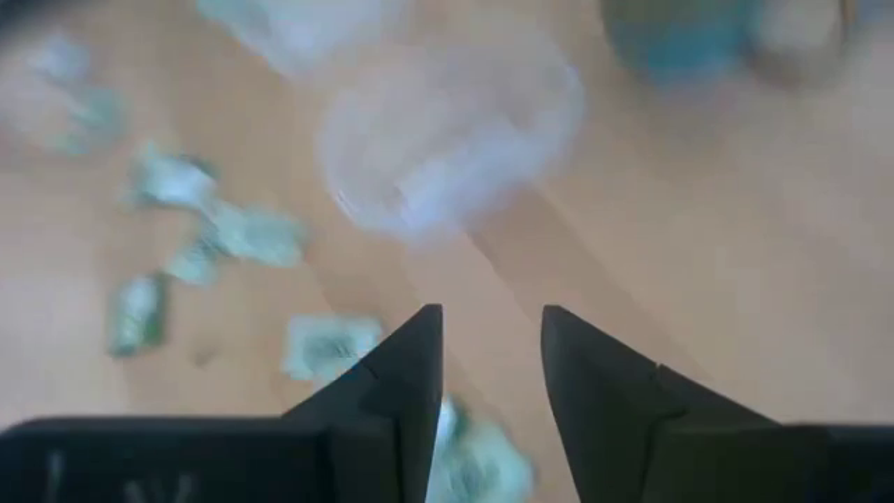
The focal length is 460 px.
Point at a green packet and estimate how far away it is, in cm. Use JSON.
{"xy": [141, 295], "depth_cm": 30.3}
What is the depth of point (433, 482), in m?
0.22
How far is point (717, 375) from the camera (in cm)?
20.4
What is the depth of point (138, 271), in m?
0.31
